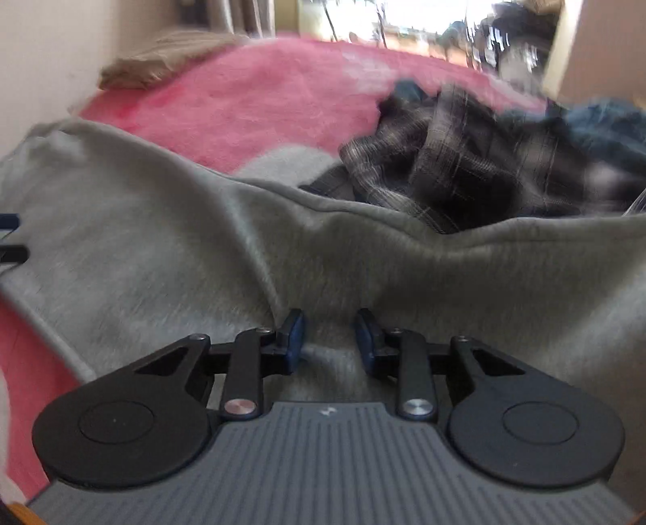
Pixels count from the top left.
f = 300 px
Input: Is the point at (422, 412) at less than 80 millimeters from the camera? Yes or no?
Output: yes
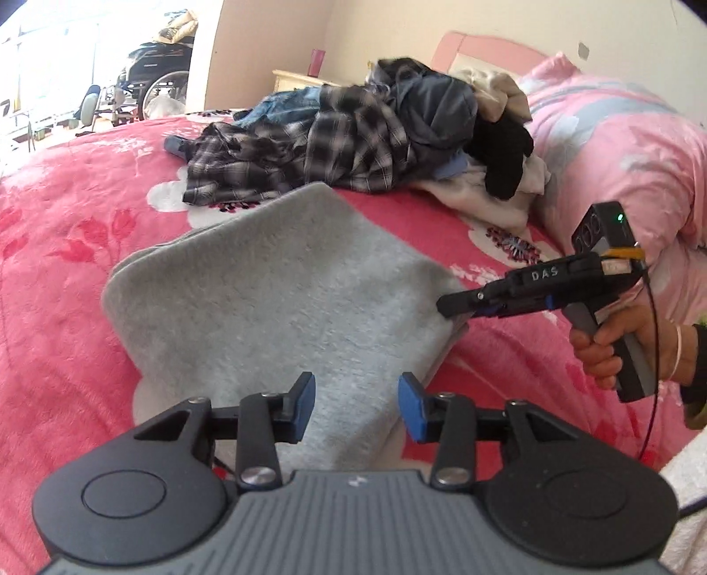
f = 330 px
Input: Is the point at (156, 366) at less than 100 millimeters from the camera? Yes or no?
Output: no
